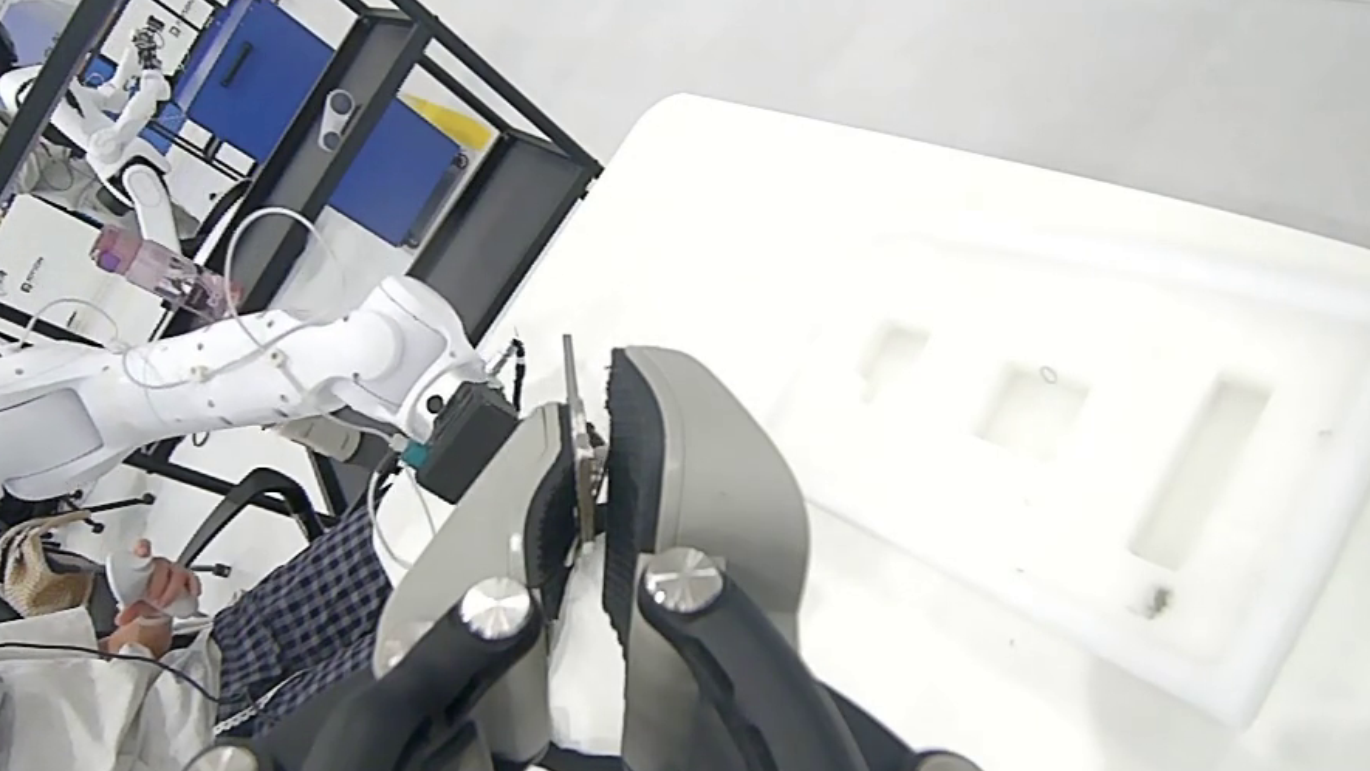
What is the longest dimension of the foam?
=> 318 mm
